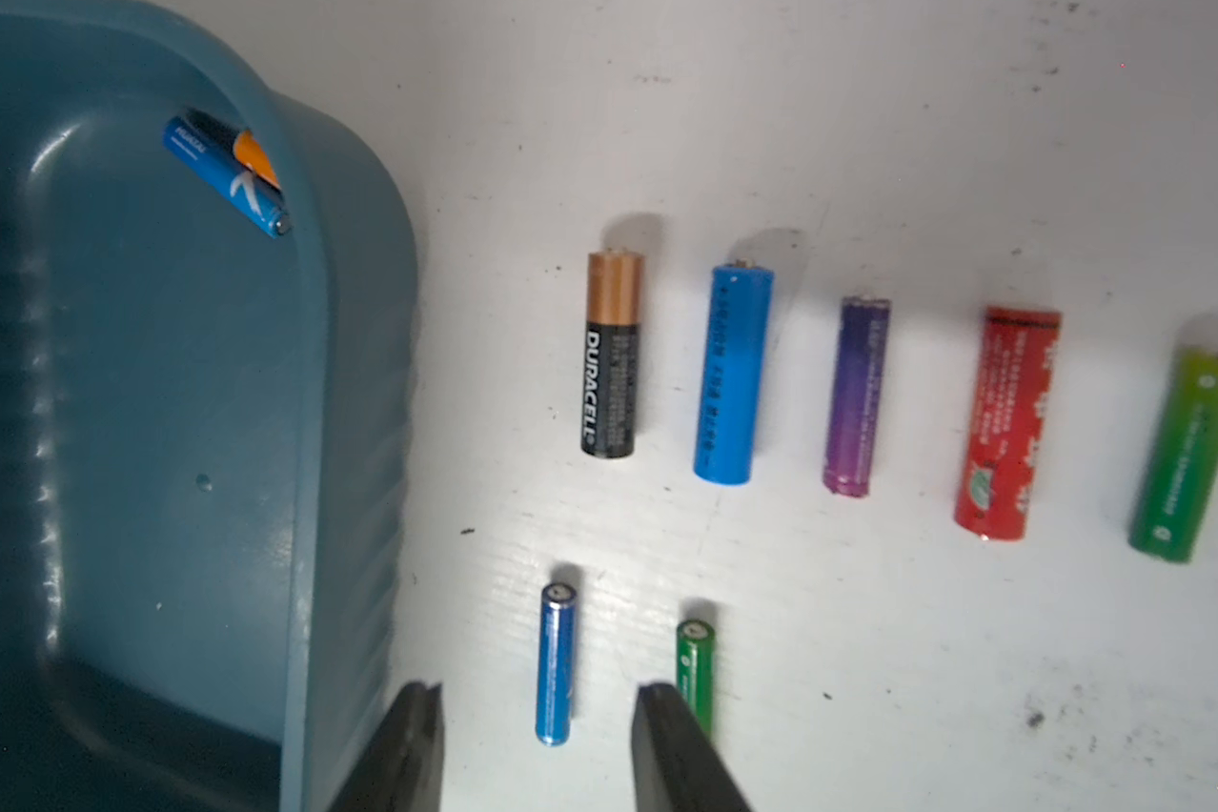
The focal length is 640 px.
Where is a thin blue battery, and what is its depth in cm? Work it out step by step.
Location: (552, 661)
Edge pixels: (552, 745), (559, 582)
Size in pixels = sqrt((559 - 552)**2 + (745 - 582)**2) = 163 px
Real size ~ 4.5 cm
Distance from the camera = focal length * real size / size in pixels = 640 * 4.5 / 163 = 17.7 cm
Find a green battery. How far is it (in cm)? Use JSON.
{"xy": [696, 668], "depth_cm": 16.9}
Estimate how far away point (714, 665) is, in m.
0.176
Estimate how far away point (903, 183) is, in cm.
14.4
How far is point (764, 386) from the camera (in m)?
0.159
